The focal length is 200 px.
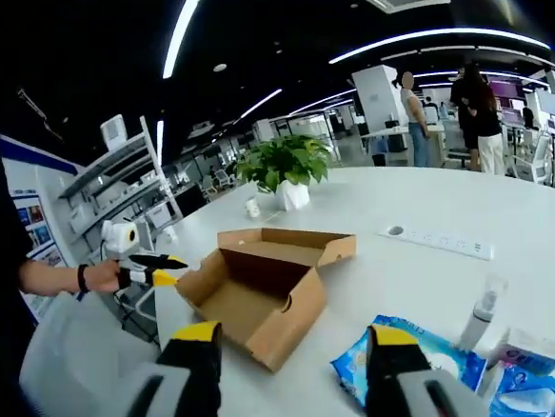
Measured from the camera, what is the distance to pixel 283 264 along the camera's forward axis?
1.106 ft

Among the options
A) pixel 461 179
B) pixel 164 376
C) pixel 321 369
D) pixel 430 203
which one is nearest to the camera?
pixel 164 376

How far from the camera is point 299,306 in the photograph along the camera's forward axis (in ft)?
0.84

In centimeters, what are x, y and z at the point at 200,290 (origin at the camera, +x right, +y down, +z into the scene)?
(-18.9, 19.2, 42.7)

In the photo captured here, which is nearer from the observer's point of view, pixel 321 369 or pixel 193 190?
pixel 321 369

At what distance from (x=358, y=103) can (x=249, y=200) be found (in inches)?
221.24

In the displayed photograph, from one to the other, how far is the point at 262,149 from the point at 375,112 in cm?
518.4

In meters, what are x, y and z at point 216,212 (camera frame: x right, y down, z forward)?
(-0.400, 0.022, 1.277)

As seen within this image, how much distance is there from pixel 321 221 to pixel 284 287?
306 millimetres

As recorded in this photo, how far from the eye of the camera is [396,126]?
412.9 cm

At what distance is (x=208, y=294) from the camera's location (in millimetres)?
443

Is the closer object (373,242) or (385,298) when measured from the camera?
(385,298)

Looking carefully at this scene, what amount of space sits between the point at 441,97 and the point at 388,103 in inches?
75.38

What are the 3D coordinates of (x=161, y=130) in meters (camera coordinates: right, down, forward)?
(-2.704, -1.871, 3.858)

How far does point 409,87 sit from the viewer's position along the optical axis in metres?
1.77

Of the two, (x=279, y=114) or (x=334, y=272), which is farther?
(x=279, y=114)

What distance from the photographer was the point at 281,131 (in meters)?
6.05

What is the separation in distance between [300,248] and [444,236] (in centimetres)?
34.7

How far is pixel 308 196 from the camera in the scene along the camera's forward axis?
893 millimetres

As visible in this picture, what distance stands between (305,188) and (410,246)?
0.51 m

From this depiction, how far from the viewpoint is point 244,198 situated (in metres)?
1.36

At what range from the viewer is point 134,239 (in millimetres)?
338

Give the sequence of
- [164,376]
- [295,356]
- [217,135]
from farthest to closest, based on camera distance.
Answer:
[217,135]
[295,356]
[164,376]
